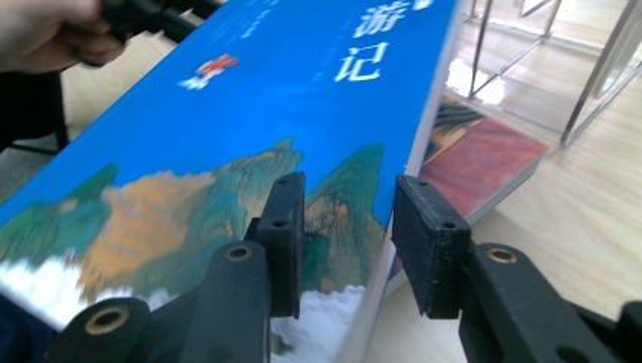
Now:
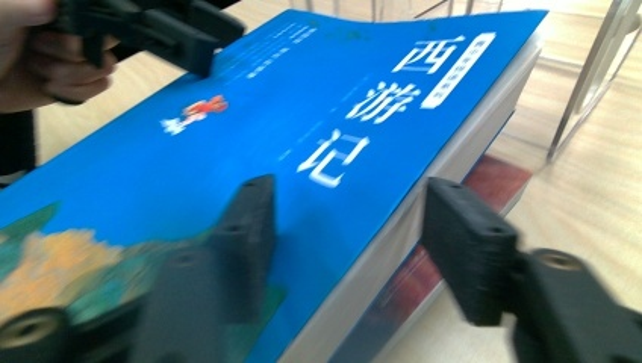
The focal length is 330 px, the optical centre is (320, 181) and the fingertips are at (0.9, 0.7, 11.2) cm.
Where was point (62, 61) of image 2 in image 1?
[91, 34]
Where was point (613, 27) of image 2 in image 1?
[639, 7]
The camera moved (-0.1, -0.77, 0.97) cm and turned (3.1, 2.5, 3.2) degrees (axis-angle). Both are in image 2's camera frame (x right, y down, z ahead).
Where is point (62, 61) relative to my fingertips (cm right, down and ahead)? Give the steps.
Same point in image 1: (91, 34)
Lens distortion: small
Without the rotation = (91, 34) rotated by (-3.1, -2.5, -3.2) degrees = (67, 64)
Parallax in x = 67 − 62 = 5 px, too small to triangulate
Depth ≈ 21.5 cm
Right of the camera ≈ -17.0 cm
Down from the camera ≈ -7.9 cm
From the fingertips = (right, down, depth) − fingertips = (-17.0, -7.9, 21.5) − (0.9, 0.7, 11.2) = (-17.9, -8.6, 10.3) cm
Between the fingers? no
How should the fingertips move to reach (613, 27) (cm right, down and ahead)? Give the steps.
Same point in image 1: (639, 7)
Lens distortion: small, but the shift is too small to rely on once the turn is undone
Depth ≈ 16.0 cm
Right of the camera = (x − centre x) × depth ÷ focal length = (613 − 320) × 16.0 ÷ 330 = 14.2 cm
Down from the camera = (y − centre y) × depth ÷ focal length = (27 − 181) × 16.0 ÷ 330 = -7.5 cm
From the fingertips = (right, down, depth) − fingertips = (14.2, -7.5, 16.0) − (0.9, 0.7, 11.2) = (13.3, -8.2, 4.8) cm
Between the fingers? no
